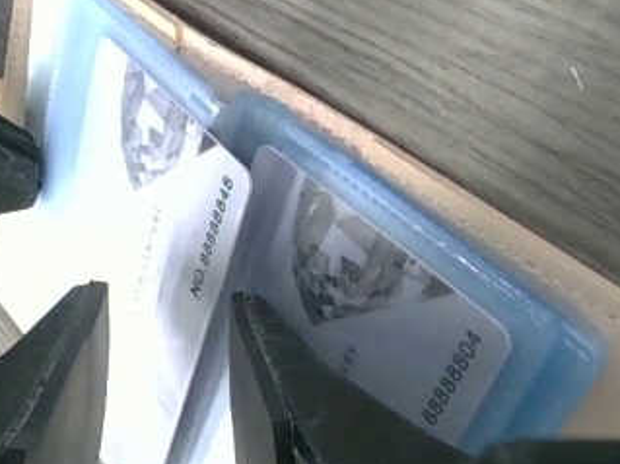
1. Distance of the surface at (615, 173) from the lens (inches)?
Roughly 4.4 in from the viewpoint.
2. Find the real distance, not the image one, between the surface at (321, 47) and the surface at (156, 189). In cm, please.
Roughly 4.6 cm.
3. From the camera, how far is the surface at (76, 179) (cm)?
About 18.2 cm from the camera.
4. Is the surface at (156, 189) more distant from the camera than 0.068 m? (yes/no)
yes
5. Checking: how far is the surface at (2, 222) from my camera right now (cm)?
That's 21.3 cm.
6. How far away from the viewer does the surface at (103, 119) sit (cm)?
About 17.1 cm.
